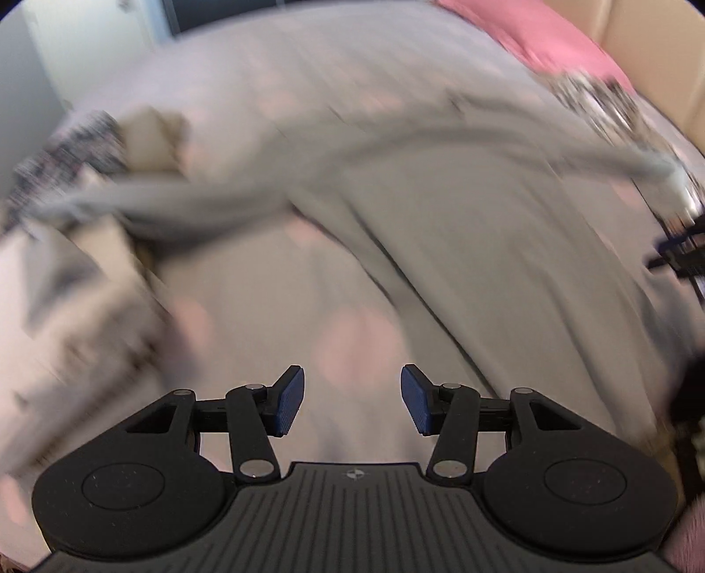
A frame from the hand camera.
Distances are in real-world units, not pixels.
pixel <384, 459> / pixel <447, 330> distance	12.2 cm.
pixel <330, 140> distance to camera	41.6 cm.
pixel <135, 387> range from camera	23.0 cm.
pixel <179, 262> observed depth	32.9 cm.
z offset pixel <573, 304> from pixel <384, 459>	5.7 cm.
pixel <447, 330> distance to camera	27.9 cm.
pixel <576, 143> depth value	44.2 cm.
